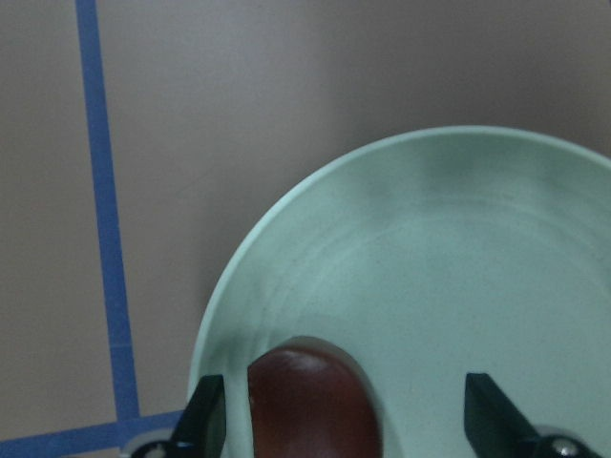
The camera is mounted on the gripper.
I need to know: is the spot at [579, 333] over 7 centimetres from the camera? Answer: Yes
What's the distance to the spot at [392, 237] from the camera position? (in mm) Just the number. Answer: 179
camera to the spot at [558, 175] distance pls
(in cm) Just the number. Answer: 16.4
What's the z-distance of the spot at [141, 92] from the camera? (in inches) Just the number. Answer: 7.9
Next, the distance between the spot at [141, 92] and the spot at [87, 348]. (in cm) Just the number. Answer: 11.5
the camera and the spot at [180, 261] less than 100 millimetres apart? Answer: No
